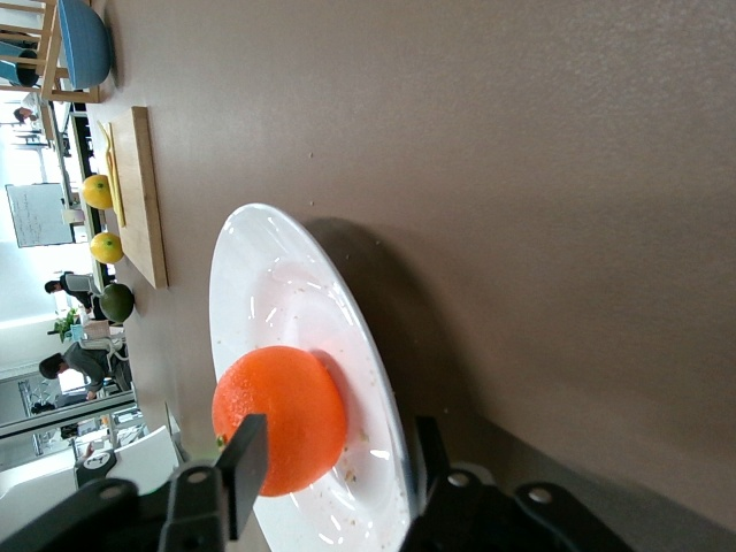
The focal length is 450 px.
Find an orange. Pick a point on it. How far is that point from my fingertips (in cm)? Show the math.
Where the fingertips would meet: at (341, 439), depth ≈ 16.4 cm
Orange: at (284, 384), depth ≈ 21.3 cm
Forward = object depth - fingertip depth = 21.3 - 16.4 = 4.9 cm
Right of the fingertips ≈ -3.1 cm
Down from the fingertips ≈ -0.8 cm
Distance = √(forward² + right² + down²) = √(4.9² + (-3.1)² + (-0.8)²) = 5.9 cm
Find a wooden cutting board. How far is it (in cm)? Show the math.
Pixel: (142, 240)
Opposite edges: (126, 112), (146, 278)
Span in pixels = √((146 - 126)² + (278 - 112)²) = 167 px
Actual span ≈ 23.4 cm
Depth = focal length × actual span / span in pixels = 450 × 23.4 / 167 = 63.1 cm
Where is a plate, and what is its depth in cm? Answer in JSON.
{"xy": [277, 290], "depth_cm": 26.8}
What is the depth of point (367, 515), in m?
0.225
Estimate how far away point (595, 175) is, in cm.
11.5
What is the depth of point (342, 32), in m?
0.195
